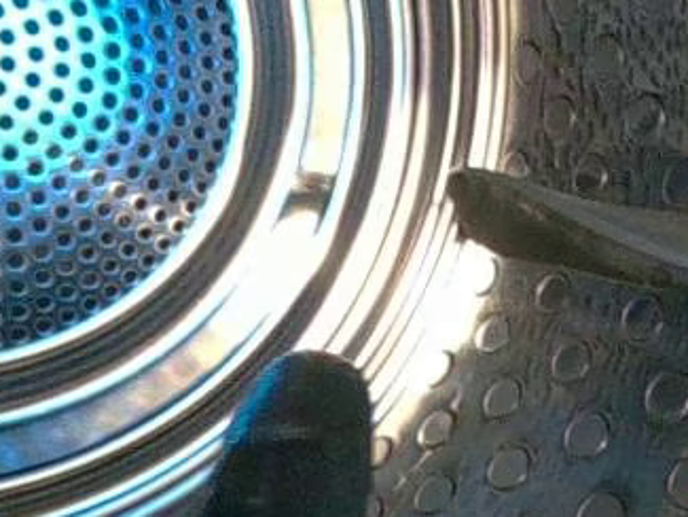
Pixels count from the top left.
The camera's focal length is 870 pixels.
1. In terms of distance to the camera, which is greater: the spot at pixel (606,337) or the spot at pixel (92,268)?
That would be the spot at pixel (92,268).
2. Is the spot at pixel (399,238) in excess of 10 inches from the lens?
yes
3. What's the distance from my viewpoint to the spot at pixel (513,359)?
It's about 17.1 inches away.
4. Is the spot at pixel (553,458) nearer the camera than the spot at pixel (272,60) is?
yes
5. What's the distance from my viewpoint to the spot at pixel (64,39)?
Looks like 18.7 inches.
